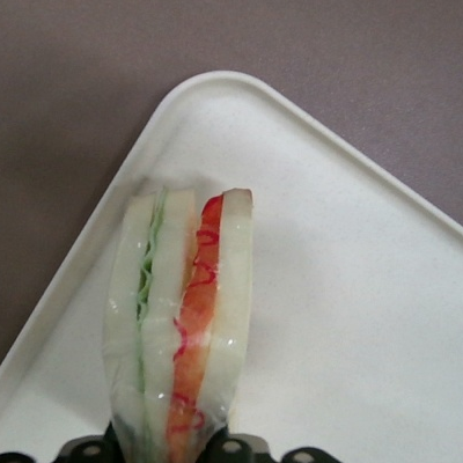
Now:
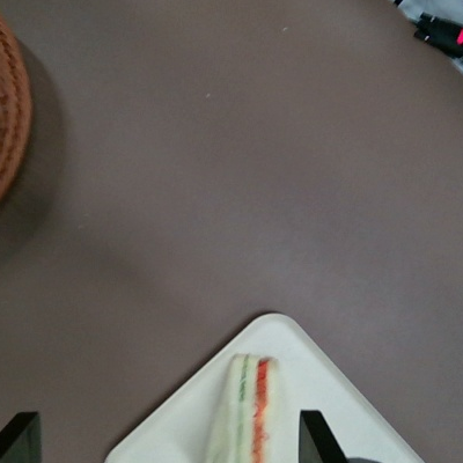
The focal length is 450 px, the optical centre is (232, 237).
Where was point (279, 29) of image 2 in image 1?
out of view
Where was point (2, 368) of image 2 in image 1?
out of view
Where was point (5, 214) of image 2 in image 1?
out of view
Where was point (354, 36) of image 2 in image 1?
out of view
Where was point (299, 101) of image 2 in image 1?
out of view
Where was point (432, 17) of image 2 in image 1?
out of view
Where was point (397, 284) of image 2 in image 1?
out of view
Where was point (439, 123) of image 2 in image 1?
out of view
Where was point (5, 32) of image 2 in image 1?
out of view
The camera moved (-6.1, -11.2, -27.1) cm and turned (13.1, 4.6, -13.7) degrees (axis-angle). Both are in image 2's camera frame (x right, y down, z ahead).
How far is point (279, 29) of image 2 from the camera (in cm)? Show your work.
Same point in image 1: out of view, so can't triangulate
Estimated depth: about 48.4 cm
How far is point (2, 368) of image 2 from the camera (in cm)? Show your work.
Same point in image 1: out of view, so can't triangulate
Estimated depth: about 46.5 cm
